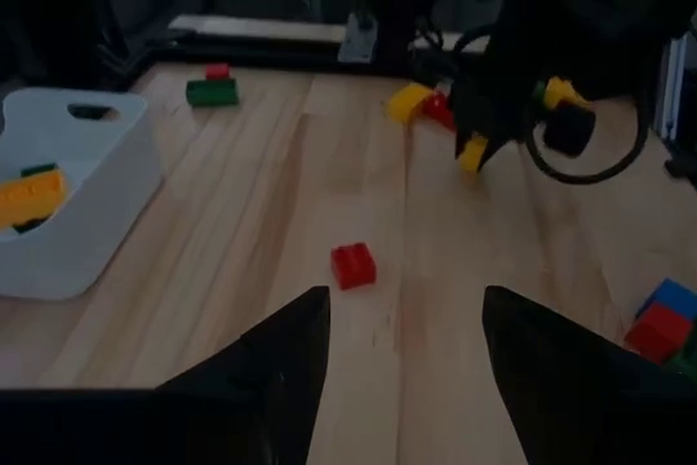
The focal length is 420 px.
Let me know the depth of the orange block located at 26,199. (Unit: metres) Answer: 0.338
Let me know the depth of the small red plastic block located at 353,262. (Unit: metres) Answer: 0.356
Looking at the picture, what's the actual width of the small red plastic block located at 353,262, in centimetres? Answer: 3.4
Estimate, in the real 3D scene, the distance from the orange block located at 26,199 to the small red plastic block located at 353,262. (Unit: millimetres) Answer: 272
